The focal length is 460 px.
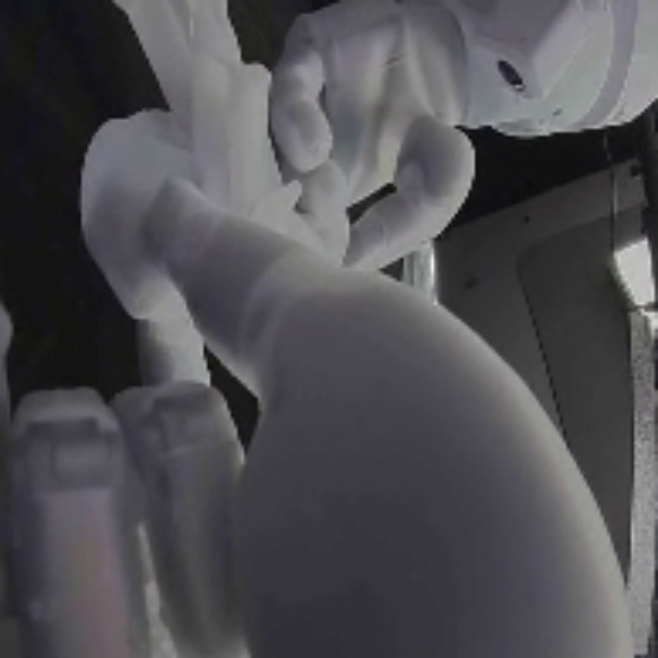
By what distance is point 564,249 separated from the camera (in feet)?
9.57

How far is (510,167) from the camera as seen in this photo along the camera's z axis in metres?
3.44

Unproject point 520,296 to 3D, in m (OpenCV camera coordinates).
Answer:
(1.262, -0.172, 2.885)

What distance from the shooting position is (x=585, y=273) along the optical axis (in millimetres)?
2701

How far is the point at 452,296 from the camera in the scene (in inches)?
124.19

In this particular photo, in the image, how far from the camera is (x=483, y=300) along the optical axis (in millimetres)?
3039

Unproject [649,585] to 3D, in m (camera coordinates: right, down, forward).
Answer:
(0.405, 0.246, 0.462)

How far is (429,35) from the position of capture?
0.21 meters

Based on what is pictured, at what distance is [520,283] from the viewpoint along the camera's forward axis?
295.0 cm

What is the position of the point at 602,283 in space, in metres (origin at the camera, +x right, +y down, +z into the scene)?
(1.687, -0.232, 2.569)

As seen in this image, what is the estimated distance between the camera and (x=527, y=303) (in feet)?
9.23

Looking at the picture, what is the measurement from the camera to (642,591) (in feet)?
1.52
